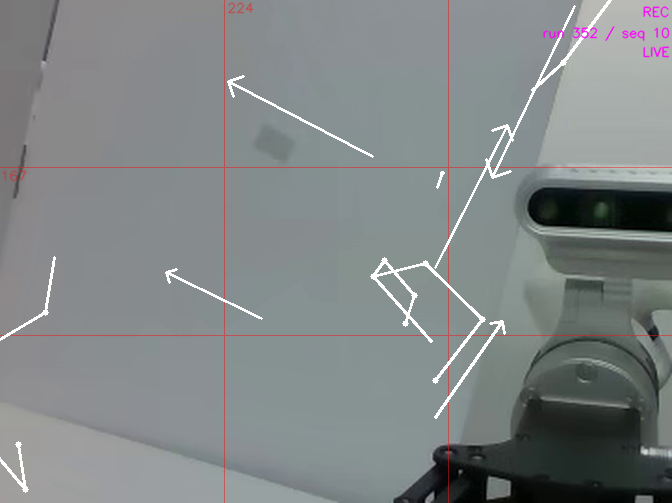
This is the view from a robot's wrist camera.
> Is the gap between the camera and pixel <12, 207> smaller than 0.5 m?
No.
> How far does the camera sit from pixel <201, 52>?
0.870 m.
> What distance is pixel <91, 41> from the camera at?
0.881 m.
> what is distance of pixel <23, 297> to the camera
0.886 m.
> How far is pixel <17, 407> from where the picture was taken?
0.884 m.
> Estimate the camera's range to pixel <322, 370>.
0.850 m.
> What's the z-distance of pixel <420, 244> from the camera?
0.841 m.
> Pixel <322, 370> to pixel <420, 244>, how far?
0.121 m.
